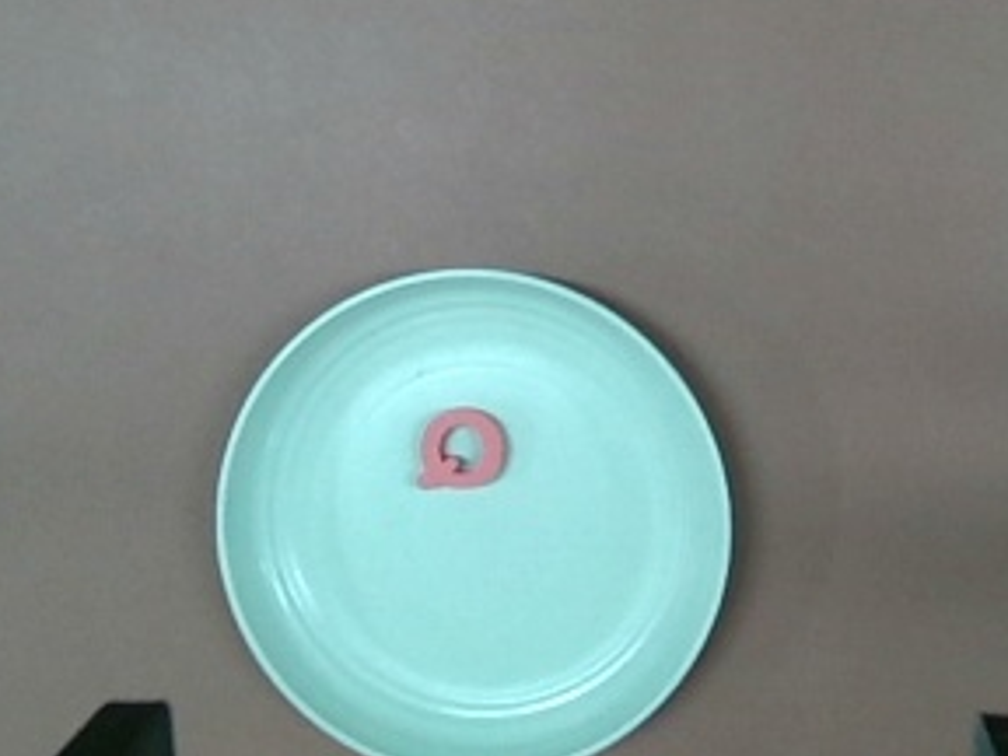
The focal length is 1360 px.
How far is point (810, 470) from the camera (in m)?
0.540
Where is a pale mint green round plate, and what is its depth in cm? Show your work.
Position in the image: (484, 631)
Edges: (218, 525), (729, 525)
Size in the image = 729 - 218 = 511 px
Actual size: about 19.9 cm
Distance = focal length * actual size / size in the image = 1360 * 19.9 / 511 = 53.0 cm
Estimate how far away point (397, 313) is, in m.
0.531
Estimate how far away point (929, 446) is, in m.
0.538
